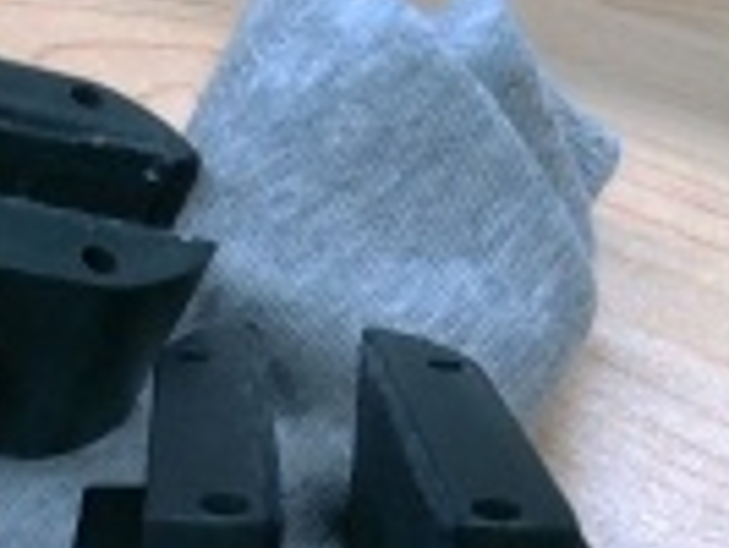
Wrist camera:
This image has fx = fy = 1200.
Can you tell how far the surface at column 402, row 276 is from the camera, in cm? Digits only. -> 10.0
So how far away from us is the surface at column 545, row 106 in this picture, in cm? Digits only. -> 10.8
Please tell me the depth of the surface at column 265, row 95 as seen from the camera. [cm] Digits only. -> 9.7
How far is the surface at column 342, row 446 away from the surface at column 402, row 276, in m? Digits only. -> 0.015
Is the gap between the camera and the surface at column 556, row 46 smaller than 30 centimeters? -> yes
